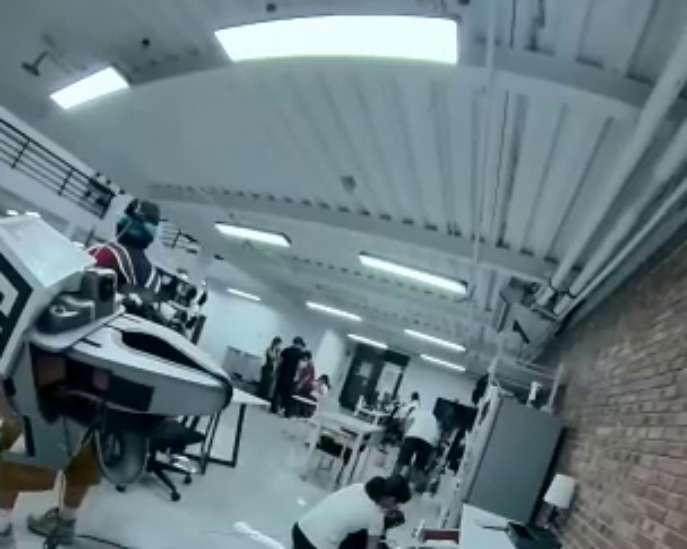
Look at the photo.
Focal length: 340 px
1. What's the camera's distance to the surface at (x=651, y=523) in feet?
2.1
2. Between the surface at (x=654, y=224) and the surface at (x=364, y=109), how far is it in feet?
6.2
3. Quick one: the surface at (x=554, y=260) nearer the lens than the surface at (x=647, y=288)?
No.
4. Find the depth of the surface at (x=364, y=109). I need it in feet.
7.7
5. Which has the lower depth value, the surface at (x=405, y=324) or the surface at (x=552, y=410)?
surface at (x=552, y=410)
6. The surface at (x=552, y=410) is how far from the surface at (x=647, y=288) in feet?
4.7
